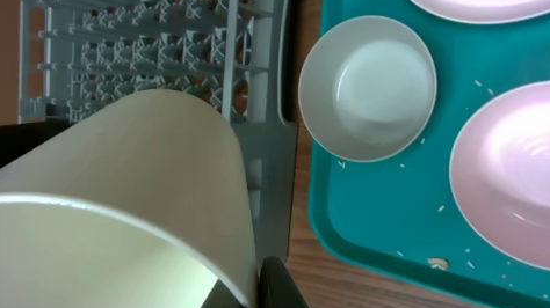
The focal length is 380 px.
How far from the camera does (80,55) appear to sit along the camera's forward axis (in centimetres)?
61.5

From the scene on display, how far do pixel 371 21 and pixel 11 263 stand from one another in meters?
0.29

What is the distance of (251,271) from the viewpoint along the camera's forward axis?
0.266 feet

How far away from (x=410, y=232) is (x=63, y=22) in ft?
2.06

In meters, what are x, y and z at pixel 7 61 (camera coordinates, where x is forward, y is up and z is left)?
(0.704, 0.182, 0.529)

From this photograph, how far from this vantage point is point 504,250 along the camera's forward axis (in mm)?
272

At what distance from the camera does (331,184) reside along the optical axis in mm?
384

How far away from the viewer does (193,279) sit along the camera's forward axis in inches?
4.88

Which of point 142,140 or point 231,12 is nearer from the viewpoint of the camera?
point 142,140

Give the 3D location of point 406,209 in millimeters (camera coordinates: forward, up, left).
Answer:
(342, -48, -116)

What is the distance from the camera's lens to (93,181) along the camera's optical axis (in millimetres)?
70

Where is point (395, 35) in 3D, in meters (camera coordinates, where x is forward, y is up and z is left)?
(0.317, 0.100, -0.100)

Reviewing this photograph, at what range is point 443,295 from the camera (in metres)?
0.33

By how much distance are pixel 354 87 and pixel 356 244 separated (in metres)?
0.15

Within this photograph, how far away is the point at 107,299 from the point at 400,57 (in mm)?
299

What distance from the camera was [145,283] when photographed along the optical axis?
4.82 inches

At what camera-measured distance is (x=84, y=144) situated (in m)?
0.09

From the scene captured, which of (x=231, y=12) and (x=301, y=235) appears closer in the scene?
(x=231, y=12)

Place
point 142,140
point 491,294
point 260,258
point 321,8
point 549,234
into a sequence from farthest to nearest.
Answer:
1. point 260,258
2. point 321,8
3. point 491,294
4. point 549,234
5. point 142,140

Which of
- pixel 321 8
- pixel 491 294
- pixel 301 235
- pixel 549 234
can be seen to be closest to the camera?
pixel 549 234

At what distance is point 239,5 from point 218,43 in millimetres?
129

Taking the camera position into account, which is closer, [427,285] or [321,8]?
[427,285]

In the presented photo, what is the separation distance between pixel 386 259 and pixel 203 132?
0.29m
